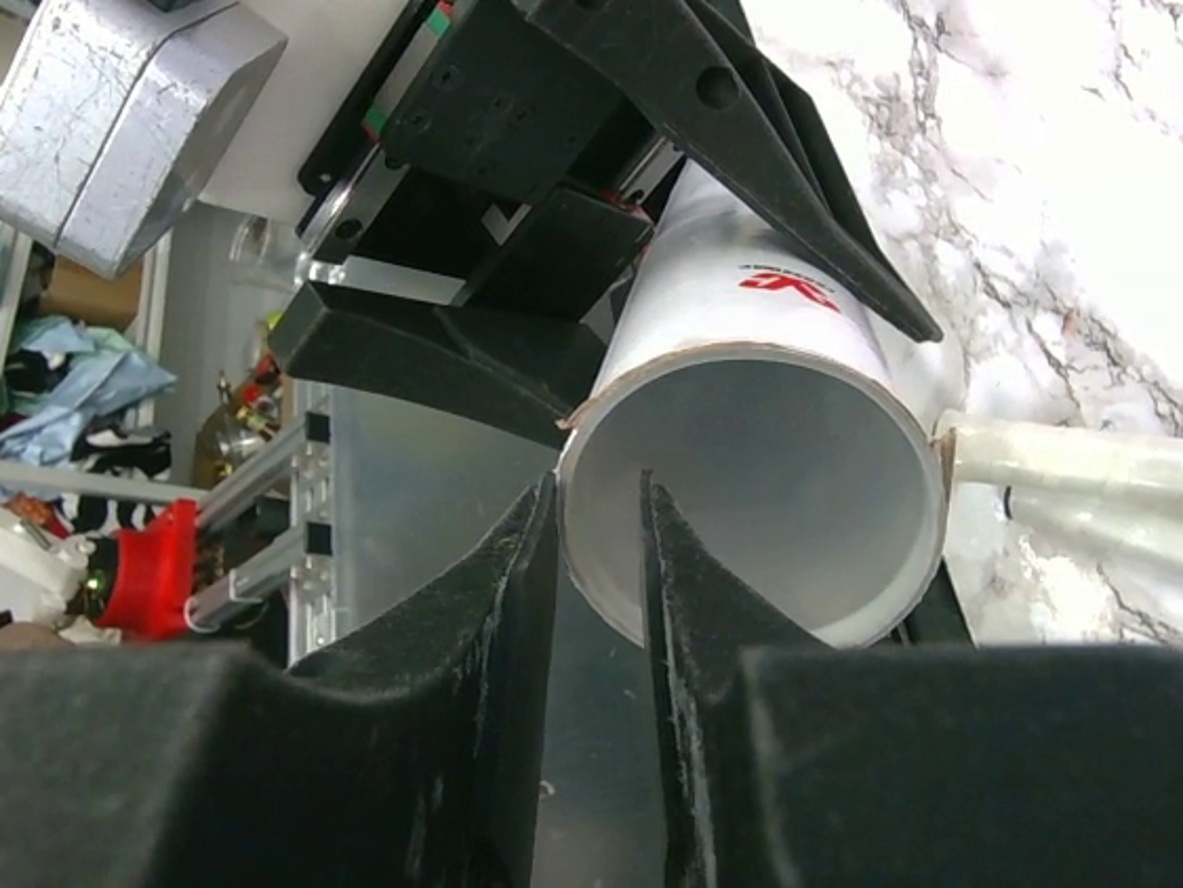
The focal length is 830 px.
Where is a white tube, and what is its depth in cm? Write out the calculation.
Position in the image: (1171, 476)
Edges: (1117, 499), (1124, 434)
Size in the image = sqrt((1124 - 1117)^2 + (499 - 434)^2) = 65 px
Real size: about 2.4 cm
Depth = focal length * real size / size in the image = 830 * 2.4 / 65 = 30.6 cm
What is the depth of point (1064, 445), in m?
0.31
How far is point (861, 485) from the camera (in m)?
0.16
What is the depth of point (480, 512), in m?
0.62
